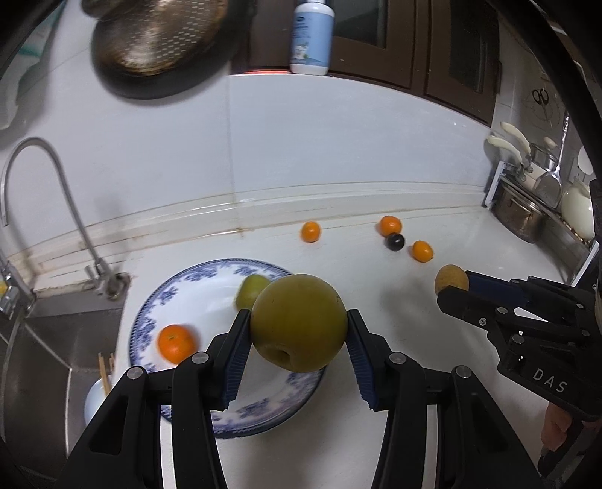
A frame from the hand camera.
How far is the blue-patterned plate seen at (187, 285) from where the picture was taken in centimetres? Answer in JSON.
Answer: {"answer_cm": 26.7}
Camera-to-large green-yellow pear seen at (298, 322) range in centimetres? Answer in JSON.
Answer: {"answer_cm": 9.7}
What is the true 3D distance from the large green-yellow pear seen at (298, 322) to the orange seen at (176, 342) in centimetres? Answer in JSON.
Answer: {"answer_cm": 15.0}
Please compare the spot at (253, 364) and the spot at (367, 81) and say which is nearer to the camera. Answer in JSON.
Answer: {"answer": "spot at (253, 364)"}
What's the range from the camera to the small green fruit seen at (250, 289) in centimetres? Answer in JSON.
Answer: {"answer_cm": 22.0}
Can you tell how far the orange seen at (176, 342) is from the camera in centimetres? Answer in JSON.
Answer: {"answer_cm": 18.2}
